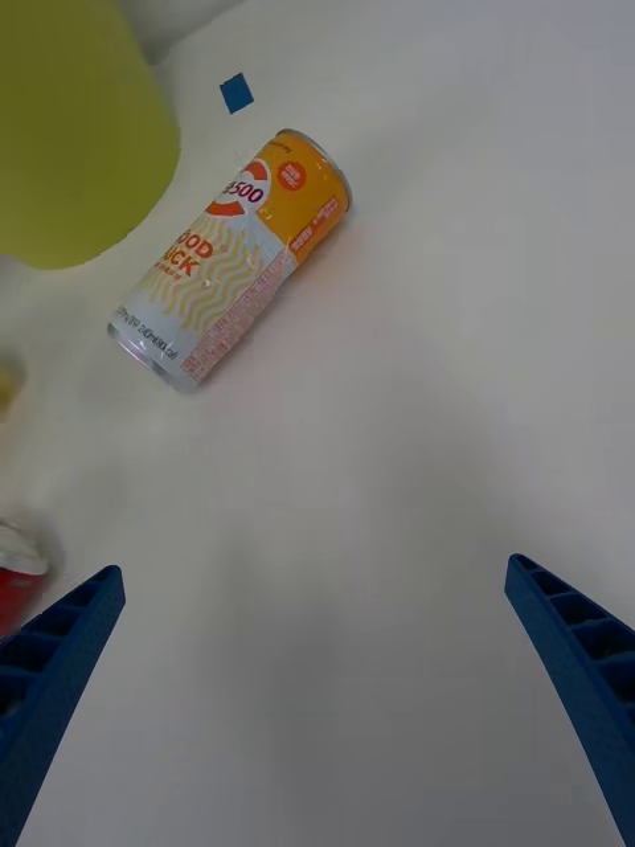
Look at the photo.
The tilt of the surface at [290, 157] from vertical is 69 degrees.
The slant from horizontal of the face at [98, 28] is 84 degrees.
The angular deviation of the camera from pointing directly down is 29 degrees.
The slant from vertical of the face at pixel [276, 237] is 32 degrees.
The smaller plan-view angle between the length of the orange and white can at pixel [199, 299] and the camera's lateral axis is 46 degrees.
